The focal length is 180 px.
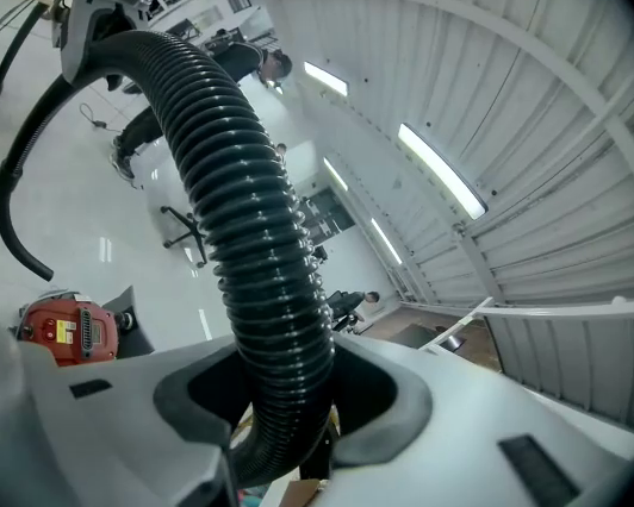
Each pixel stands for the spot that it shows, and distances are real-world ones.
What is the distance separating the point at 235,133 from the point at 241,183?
21mm

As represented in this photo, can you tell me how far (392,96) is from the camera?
1.806m

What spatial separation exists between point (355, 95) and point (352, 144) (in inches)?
46.44

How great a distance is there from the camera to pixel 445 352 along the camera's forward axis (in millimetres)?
836

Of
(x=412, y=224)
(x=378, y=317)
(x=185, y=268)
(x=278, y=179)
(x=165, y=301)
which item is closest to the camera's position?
(x=278, y=179)

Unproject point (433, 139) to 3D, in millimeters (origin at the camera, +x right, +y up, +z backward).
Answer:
(1396, 1303, -1743)

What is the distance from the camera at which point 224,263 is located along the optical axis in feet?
0.201

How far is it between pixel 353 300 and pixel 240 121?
294.1 centimetres

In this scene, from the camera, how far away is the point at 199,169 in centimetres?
5.4

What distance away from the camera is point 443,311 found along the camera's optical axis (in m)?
2.917

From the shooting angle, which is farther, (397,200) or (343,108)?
(397,200)

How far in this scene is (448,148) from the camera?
1622 mm

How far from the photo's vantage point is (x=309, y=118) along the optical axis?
418.6 centimetres

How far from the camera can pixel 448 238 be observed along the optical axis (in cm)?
251.1

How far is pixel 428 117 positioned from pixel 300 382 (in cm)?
252.6

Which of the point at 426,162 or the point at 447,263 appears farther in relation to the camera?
the point at 447,263

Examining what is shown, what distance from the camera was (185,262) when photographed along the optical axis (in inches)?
52.54

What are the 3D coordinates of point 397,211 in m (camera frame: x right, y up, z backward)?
(1.682, 0.862, -3.596)

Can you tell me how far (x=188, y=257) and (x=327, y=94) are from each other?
361.6 centimetres

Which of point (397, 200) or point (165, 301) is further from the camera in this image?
point (397, 200)

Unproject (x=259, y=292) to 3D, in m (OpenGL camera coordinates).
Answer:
(-0.020, -0.014, -0.060)

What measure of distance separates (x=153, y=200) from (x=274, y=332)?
1.889 metres

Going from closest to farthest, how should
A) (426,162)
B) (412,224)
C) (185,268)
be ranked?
(185,268) < (426,162) < (412,224)
